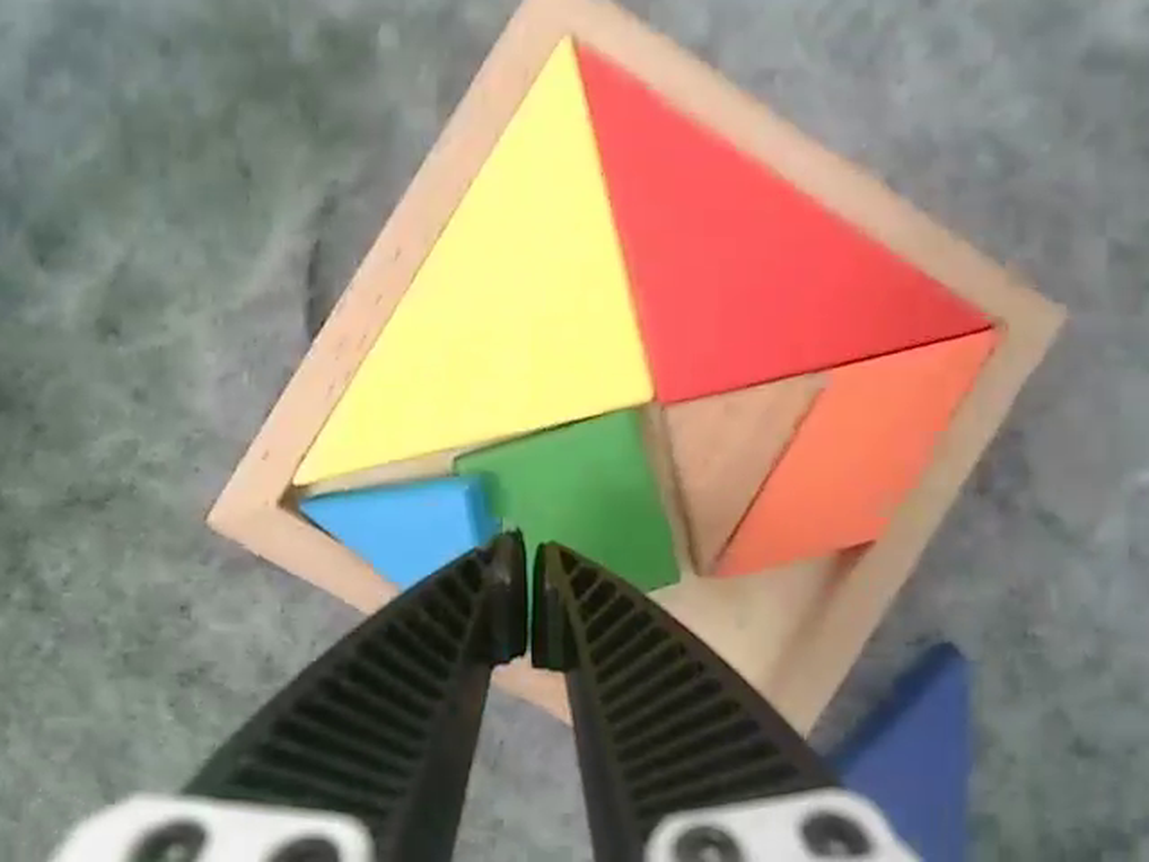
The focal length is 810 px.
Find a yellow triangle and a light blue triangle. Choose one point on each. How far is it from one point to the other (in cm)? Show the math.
Yellow triangle: at (510, 316), depth ~ 15.3 cm
Light blue triangle: at (404, 527), depth ~ 15.5 cm
Difference in the image plane ~ 4.5 cm
Depth difference = 15.5 - 15.3 = 0.2 cm
Straight-line distance = sqrt(difference in the image plane**2 + depth difference**2) = sqrt(4.5**2 + 0.2**2) = 4.5 cm
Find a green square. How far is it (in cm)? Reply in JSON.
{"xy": [584, 496], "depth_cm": 15.9}
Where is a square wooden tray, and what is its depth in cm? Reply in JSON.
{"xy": [399, 263], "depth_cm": 15.1}
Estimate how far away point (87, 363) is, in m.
0.160
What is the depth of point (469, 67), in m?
0.159
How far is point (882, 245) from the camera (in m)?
0.159
